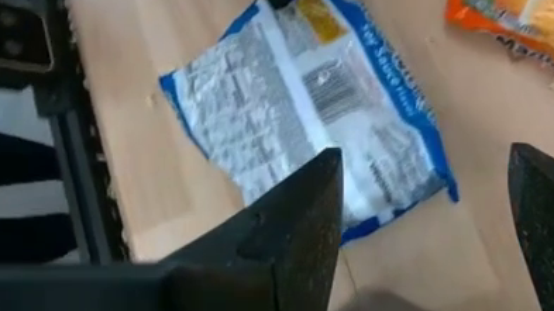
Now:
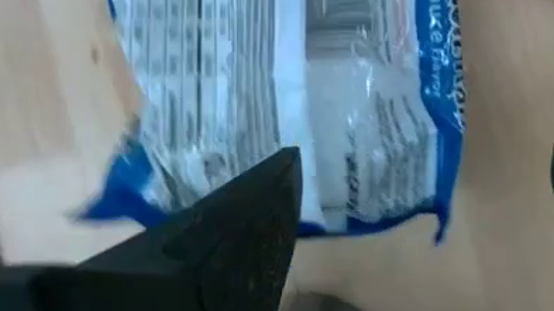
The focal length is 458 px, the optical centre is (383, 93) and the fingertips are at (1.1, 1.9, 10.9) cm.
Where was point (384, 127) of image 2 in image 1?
[385, 143]
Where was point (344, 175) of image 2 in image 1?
[374, 179]
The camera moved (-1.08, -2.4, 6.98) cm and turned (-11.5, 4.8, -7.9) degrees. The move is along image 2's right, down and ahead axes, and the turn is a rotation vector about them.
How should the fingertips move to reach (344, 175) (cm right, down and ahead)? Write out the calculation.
Match in image 1: (374, 179)
Lens distortion: small
Corrected for the turn = (374, 179) rotated by (11.5, -4.8, 7.9) degrees = (331, 82)
Shift in y = 82 - 175 = -93 px
Pixels from centre = 82 - 93 = -11 px
Depth = (focal length × move down - pixels from centre × move ahead) / shift = (458 × (-2.4) - (-11) × 6.98) / (-93) = (-1099.2 - (-76.78)) / (-93) = -1022.42 / (-93) = 11.0 cm
Right of the camera = (x - centre x) × depth / focal length = (344 - 383) × 11.0 / 458 = -0.9 cm
Down from the camera = (y - centre y) × depth / focal length = (175 - 93) × 11.0 / 458 = 2.0 cm
From the fingertips = (right, down, depth) - fingertips = (-0.9, 2.0, 11.0) - (1.1, 1.9, 10.9) = (-2.0, 0.1, 0.1) cm
Between the fingers? yes
